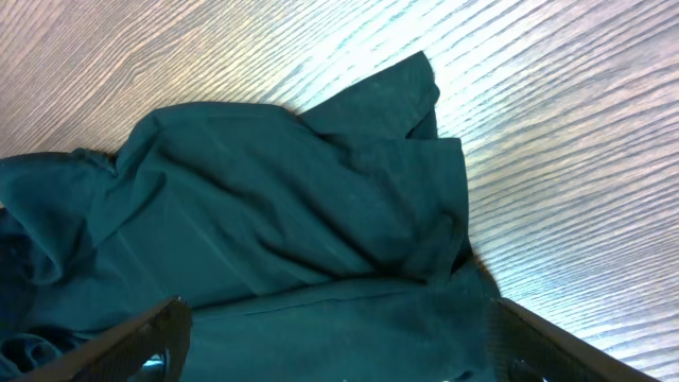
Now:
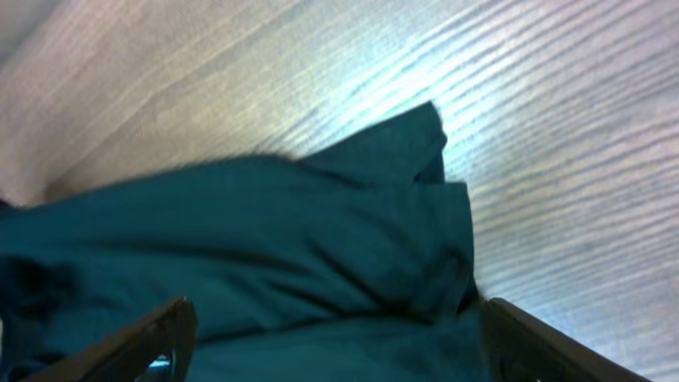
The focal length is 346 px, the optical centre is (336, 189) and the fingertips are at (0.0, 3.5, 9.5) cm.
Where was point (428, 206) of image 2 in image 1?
[421, 163]
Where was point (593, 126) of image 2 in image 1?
[592, 73]
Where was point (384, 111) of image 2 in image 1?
[373, 64]
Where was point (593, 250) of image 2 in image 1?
[588, 204]
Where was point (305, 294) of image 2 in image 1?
[297, 258]
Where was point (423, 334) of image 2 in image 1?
[417, 294]
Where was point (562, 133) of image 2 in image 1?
[560, 81]
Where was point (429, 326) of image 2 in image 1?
[423, 285]
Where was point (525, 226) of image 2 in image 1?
[519, 181]
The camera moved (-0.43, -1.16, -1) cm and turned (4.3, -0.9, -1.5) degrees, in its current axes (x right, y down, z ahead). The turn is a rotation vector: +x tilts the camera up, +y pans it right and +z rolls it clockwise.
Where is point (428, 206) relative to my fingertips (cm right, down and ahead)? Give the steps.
Match in image 1: (421, 163)
Lens distortion: small
With the camera's turn undone = (421, 163) rotated by (-4.3, 0.9, 1.5) degrees = (427, 191)
Parallax in y = 191 - 206 = -15 px
Pixels from centre = 191 - 189 = 2 px
Depth = (focal length * move down - pixels from centre * move ahead) / parallax = (346 * (-1.16) - 2 * (-1)) / (-15) = (-401.36 - (-2)) / (-15) = -399.36 / (-15) = 26.6 cm
Right of the camera = (x - centre x) * depth / focal length = (428 - 336) * 26.6 / 346 = 7.1 cm
Down from the camera = (y - centre y) * depth / focal length = (206 - 189) * 26.6 / 346 = 1.3 cm
Offset = (right, down, depth) - fingertips = (7.1, 1.3, 26.6) - (0.0, 3.5, 9.5) = (7.1, -2.2, 17.1) cm
Between the fingers? no
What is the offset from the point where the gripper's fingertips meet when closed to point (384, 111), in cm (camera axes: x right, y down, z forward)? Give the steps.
Match in image 1: (373, 64)
Lens distortion: small
With the camera's turn undone = (373, 64) rotated by (-4.3, 0.9, 1.5) degrees = (380, 93)
Parallax in y = 93 - 111 = -18 px
Pixels from centre = 93 - 189 = -96 px
Depth = (focal length * move down - pixels from centre * move ahead) / parallax = (346 * (-1.16) - (-96) * (-1)) / (-18) = (-401.36 - 96) / (-18) = -497.36 / (-18) = 27.6 cm
Right of the camera = (x - centre x) * depth / focal length = (384 - 336) * 27.6 / 346 = 3.8 cm
Down from the camera = (y - centre y) * depth / focal length = (111 - 189) * 27.6 / 346 = -6.2 cm
Offset = (right, down, depth) - fingertips = (3.8, -6.2, 27.6) - (0.0, 3.5, 9.5) = (3.8, -9.7, 18.1) cm
Between the fingers? no
